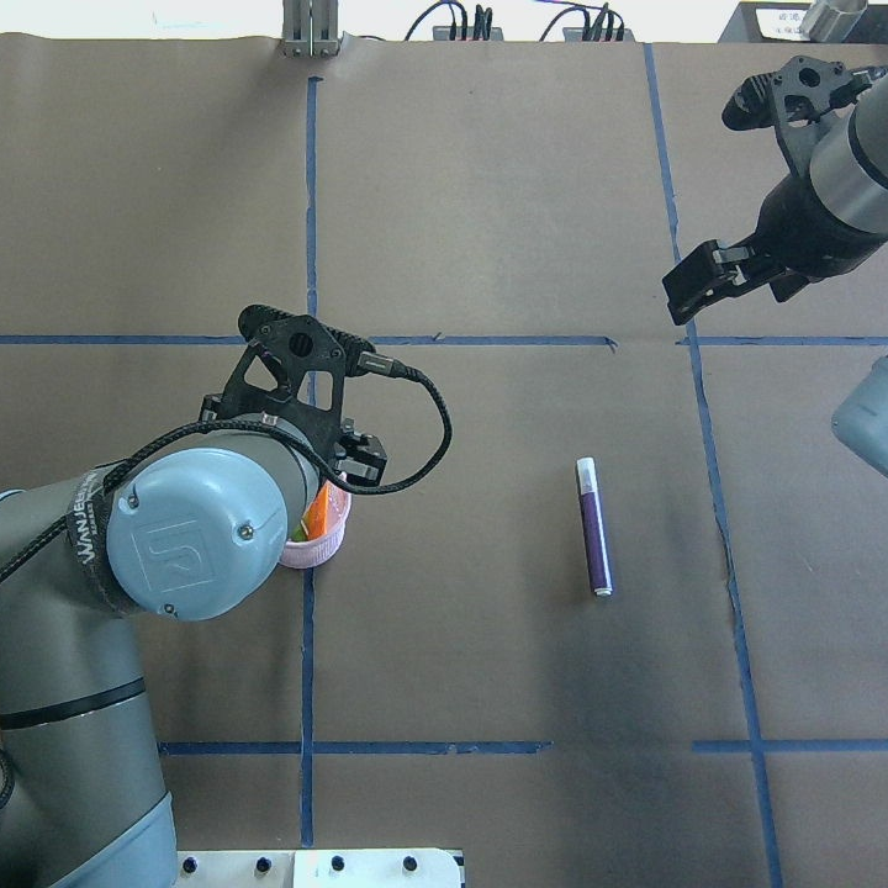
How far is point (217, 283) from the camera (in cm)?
92.3
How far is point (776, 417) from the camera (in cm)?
86.8
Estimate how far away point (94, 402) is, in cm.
87.1
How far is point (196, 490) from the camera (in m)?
0.384
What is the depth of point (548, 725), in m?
0.764
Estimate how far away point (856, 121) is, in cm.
49.3
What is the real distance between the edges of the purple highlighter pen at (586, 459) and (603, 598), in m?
0.135
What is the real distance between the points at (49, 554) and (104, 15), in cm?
102.1
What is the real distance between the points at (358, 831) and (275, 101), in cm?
78.3
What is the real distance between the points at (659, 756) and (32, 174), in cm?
87.4
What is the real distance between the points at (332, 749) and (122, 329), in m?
0.466
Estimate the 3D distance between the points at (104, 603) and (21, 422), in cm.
48.3
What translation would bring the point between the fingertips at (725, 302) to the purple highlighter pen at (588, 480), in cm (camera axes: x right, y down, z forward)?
-7.3, 15.1, 13.1
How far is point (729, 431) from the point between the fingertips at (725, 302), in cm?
20.2
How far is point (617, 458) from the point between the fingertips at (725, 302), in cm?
20.2
